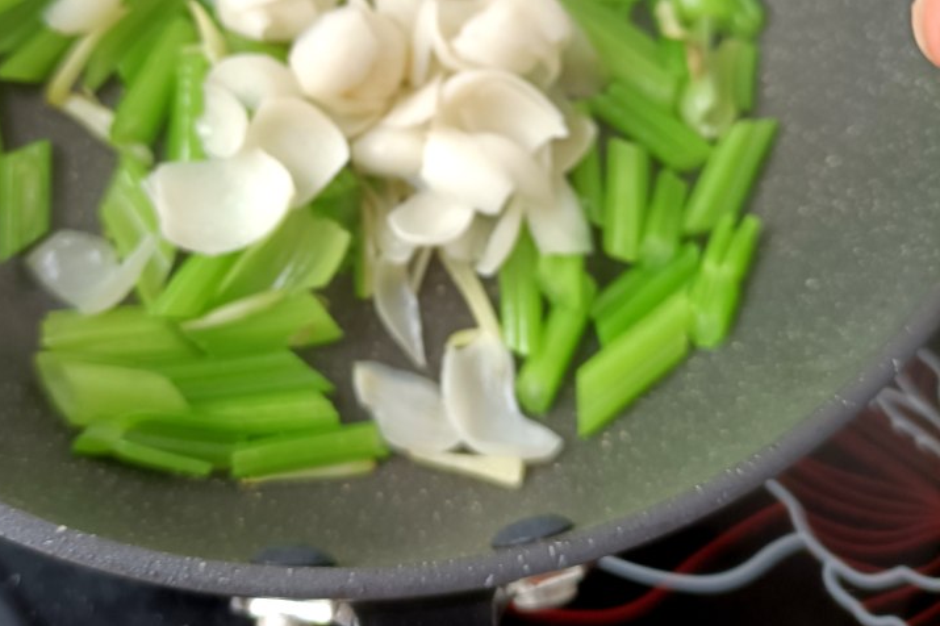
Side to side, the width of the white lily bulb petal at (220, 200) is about 2.2 cm.
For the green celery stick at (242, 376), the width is 1.0 cm.
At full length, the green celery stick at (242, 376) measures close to 3.7 cm.
